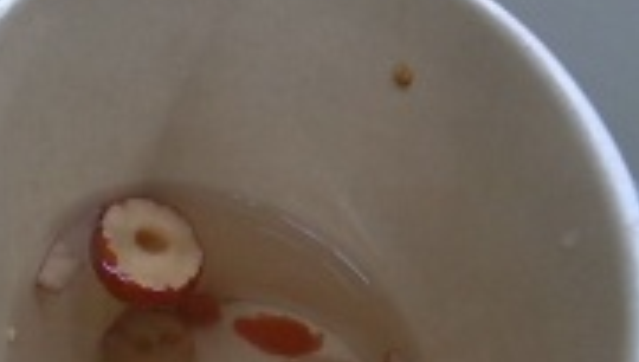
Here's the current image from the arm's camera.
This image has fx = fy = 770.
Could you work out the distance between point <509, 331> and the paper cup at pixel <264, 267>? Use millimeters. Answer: 53 mm
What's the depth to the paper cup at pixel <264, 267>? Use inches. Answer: 5.5 in from the camera.
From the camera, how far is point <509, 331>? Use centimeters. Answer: The depth is 9.8 cm.
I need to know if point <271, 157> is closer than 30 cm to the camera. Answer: yes
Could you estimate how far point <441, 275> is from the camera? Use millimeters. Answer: Roughly 113 mm.
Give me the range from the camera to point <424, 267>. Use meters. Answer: Its depth is about 0.118 m.
